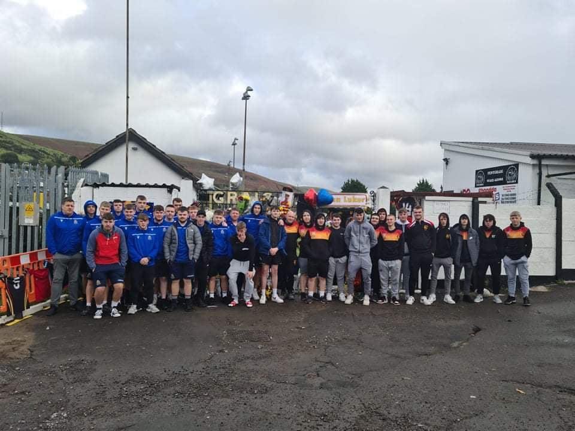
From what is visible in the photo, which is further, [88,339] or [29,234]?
[29,234]

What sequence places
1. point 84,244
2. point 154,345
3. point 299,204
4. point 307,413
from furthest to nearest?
1. point 299,204
2. point 84,244
3. point 154,345
4. point 307,413

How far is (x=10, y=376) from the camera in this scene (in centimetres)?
456

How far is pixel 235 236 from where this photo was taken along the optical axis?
25.8ft

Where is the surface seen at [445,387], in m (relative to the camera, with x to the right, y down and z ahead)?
(1.62, 1.76, 4.37)

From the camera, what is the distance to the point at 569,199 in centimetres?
1060

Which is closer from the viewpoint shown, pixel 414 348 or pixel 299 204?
pixel 414 348

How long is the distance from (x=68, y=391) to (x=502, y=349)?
5.19 m

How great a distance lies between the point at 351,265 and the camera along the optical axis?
839 cm

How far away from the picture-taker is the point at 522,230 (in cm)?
856

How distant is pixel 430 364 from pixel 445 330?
1702mm

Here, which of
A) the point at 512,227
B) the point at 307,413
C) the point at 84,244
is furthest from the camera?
the point at 512,227

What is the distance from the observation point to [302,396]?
162 inches

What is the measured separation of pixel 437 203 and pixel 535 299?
2.85 metres

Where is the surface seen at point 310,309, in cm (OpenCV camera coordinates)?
(42, 171, 780)

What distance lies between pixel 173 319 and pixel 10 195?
4.87 m

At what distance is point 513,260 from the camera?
8.59m

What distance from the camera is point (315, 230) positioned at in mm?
8414

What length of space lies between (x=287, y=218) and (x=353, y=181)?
105ft

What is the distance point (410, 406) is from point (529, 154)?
55.8 feet

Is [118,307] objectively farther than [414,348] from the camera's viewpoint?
Yes

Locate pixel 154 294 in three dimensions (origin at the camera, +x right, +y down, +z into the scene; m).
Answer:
(-2.36, 1.41, 7.62)

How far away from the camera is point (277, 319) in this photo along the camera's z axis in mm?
7012
